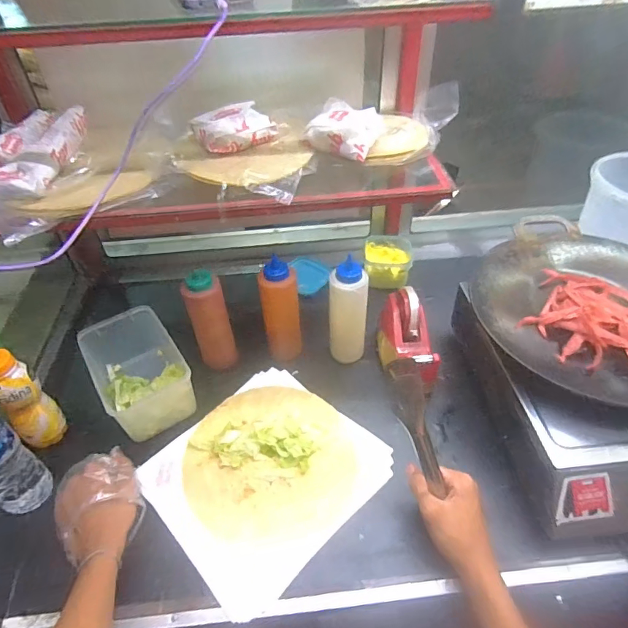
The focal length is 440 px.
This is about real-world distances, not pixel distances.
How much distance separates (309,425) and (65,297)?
0.554 m

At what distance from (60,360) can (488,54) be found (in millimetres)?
1514

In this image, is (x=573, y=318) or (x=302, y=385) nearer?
(x=573, y=318)

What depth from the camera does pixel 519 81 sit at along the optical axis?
54.95 inches

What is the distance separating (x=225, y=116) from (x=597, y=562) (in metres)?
0.781

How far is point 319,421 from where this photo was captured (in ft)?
2.202

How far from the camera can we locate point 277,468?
2.075ft

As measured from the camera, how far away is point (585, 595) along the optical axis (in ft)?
1.793

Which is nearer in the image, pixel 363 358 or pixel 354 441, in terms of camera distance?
pixel 354 441

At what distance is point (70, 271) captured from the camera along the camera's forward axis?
870 millimetres

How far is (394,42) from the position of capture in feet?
2.402

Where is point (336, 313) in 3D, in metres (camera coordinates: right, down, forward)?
(0.037, 0.000, 0.704)

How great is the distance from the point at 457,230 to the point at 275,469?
0.684 m

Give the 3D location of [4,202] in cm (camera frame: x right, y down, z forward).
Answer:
(-42.5, -15.4, 60.7)

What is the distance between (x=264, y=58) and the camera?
0.787 metres

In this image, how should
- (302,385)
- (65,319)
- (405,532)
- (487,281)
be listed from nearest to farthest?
(405,532), (487,281), (302,385), (65,319)

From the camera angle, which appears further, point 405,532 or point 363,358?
point 363,358

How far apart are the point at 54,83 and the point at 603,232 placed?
1.035m

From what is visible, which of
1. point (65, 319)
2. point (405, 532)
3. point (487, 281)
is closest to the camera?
point (405, 532)

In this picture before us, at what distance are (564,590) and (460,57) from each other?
60.71 inches

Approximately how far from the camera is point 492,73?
4.754 ft

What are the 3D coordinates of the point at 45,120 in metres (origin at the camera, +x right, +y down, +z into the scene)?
(-0.451, -0.325, 0.740)

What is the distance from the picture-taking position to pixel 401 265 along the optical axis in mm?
874
